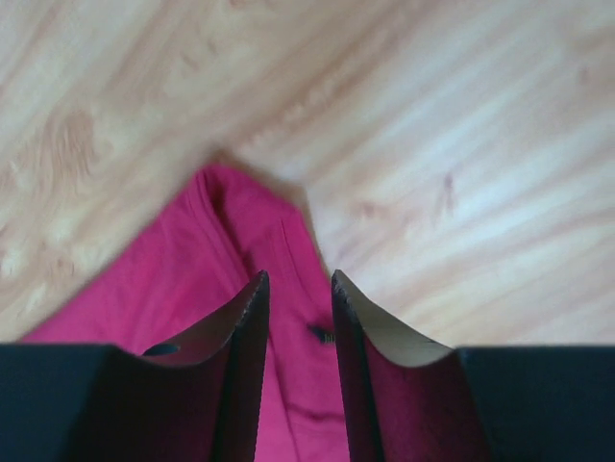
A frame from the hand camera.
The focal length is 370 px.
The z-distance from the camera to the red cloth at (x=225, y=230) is 7.7 in.
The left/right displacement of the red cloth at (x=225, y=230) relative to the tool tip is 1.6 in left.
